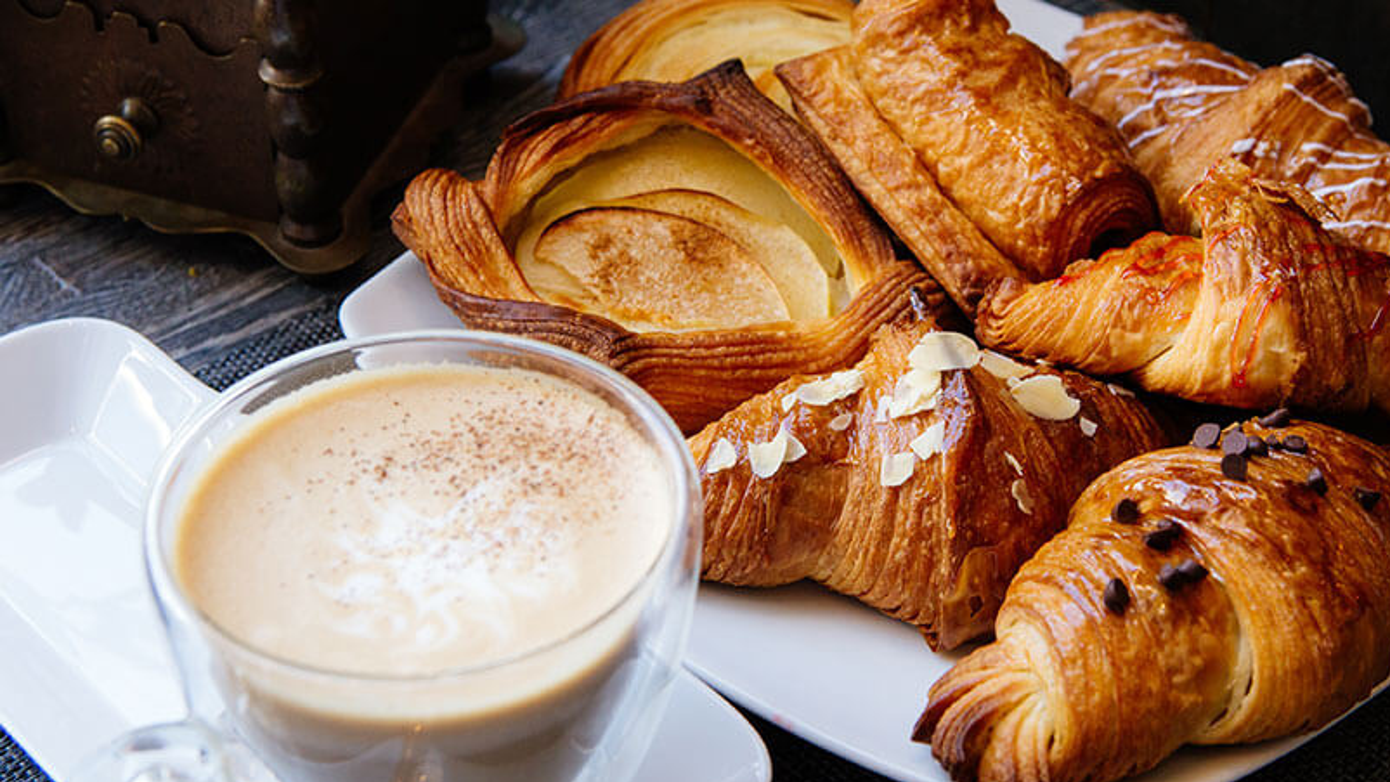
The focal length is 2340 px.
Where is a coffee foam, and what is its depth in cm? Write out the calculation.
Pixel: (422, 519)
Edge pixels: (175, 550), (668, 488)
Apparent span = √((668 - 175)² + (550 - 488)²) = 497 px
True span ≈ 8.6 cm
Distance = focal length · true span / apparent span = 2340 · 8.6 / 497 = 40.5 cm
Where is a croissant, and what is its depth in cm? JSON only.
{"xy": [1259, 316], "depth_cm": 49.6}
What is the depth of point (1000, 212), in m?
0.545
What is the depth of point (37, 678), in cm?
45.2
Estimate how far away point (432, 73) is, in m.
0.648
